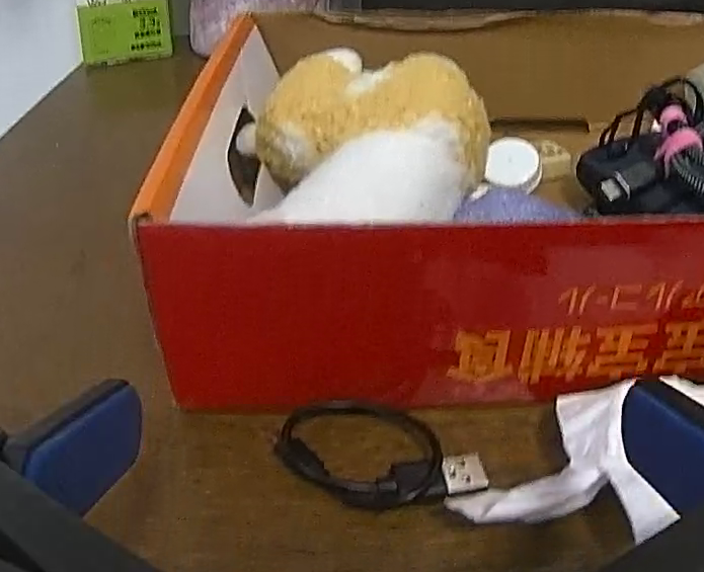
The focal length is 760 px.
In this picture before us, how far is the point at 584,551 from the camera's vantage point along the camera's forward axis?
19.1 centimetres

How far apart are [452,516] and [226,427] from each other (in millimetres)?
77

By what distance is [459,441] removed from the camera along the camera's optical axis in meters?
0.225

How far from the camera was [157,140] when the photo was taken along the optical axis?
426 mm

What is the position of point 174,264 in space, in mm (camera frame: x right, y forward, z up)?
(-49, 204, 5)

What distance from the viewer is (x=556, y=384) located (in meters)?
0.230

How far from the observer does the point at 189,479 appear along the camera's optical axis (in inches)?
8.58

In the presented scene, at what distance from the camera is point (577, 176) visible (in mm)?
335

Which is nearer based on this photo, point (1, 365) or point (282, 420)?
point (282, 420)

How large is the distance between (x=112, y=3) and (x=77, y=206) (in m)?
0.245

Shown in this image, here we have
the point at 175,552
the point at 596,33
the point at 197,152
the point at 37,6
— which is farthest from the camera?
the point at 37,6

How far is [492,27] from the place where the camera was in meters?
0.387

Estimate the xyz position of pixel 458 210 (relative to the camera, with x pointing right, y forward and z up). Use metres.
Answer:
(0.041, 0.288, 0.029)

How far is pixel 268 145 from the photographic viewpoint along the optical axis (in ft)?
1.047

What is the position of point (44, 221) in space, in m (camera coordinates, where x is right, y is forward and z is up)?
(-0.151, 0.349, 0.029)

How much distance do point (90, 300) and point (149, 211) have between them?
4.24 inches

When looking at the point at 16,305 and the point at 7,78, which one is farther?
the point at 7,78

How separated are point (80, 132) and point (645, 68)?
0.342m

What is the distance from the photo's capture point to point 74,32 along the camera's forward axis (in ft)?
2.109

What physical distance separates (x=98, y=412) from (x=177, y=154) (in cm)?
12.3

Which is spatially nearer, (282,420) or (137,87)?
(282,420)

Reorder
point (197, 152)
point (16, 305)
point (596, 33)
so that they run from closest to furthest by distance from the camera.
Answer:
point (197, 152) → point (16, 305) → point (596, 33)

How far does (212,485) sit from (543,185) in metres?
0.225
